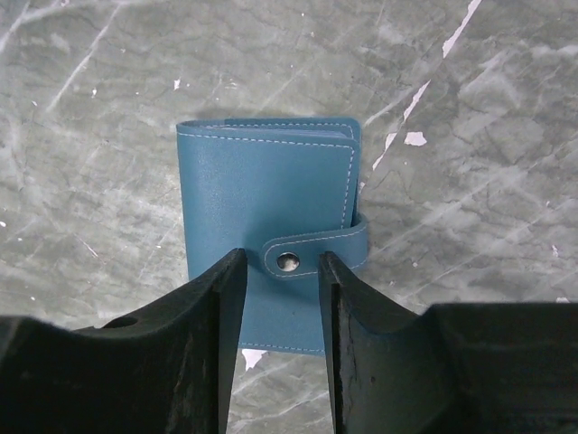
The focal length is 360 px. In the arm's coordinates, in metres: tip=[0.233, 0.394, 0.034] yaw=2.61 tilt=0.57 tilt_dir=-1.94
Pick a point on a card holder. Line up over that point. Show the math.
Card holder: pixel (269, 184)
Where the gripper would land: (288, 253)
Error right in the picture ≈ -0.009 m
Error up in the picture ≈ 0.029 m
Picture right, in the arm's axes = (cos(yaw), sin(yaw)) = (cos(2.61), sin(2.61)) = (-0.862, 0.507)
Picture up, in the arm's axes = (-sin(yaw), cos(yaw)) = (-0.507, -0.862)
Move = error right * picture right + error up * picture up = -0.009 * (-0.862, 0.507) + 0.029 * (-0.507, -0.862) = (-0.007, -0.030) m
Target = tip + move = (0.233, 0.394) + (-0.007, -0.030) = (0.226, 0.364) m
Length of the move = sqrt((-0.007)^2 + (-0.030)^2) = 0.031 m
Already lined up (within 0.02 m)? 0.031 >= 0.02, so no
